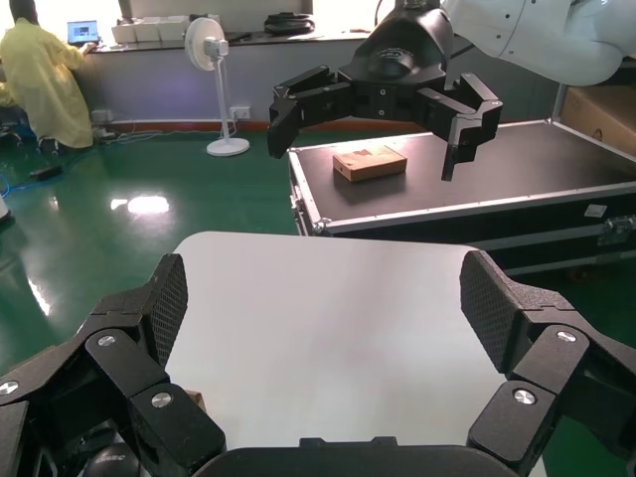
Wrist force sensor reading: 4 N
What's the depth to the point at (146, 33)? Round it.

I'd estimate 341 cm.

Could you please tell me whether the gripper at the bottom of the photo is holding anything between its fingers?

No, it isn't.

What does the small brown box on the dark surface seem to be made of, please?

It seems to be made of cardboard.

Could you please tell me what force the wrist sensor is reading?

4 N

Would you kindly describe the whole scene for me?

The view looks past a black gripper's open fingers to a white tabletop in an indoor room with a shiny green floor. Another black gripper on a white robot arm hangs above a large dark case with metal edges. In the background there are a white standing fan and a person in yellow near a laptop by the windows.

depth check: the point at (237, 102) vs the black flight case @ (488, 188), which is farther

The point at (237, 102) is more distant.

